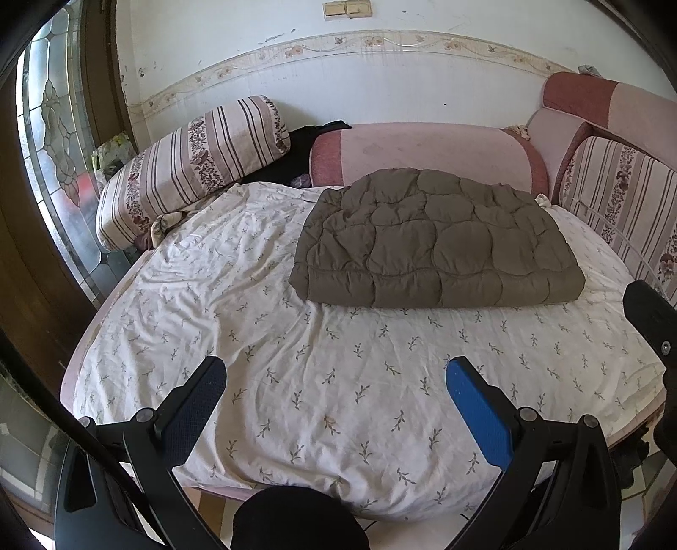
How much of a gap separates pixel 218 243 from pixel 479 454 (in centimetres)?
68.7

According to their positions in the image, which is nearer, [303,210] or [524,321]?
[524,321]

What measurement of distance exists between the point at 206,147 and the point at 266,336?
635 millimetres

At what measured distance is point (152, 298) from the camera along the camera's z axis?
0.479 metres

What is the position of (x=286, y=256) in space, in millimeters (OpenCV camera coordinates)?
(-104, -58, 543)

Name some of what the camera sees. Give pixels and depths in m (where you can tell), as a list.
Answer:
- brown quilted padded garment (436, 241): 0.372 m
- white leaf-print sheet (296, 359): 0.342 m
- striped floral bolster (191, 165): 0.643 m
- glass door (55, 139)

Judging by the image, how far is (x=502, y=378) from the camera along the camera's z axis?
0.276m

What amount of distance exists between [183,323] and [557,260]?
2.218 ft

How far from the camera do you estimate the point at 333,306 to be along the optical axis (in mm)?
424

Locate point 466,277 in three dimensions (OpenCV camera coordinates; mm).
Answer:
(189, -9, 343)

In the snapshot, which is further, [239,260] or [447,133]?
[447,133]

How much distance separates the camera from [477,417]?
0.243 feet

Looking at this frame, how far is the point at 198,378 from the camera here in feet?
0.284

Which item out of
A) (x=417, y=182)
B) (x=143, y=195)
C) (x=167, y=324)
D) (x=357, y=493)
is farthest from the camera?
(x=143, y=195)

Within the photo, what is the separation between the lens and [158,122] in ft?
2.789

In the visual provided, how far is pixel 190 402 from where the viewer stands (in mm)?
75

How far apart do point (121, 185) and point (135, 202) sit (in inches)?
6.29

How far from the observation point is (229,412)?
0.279m
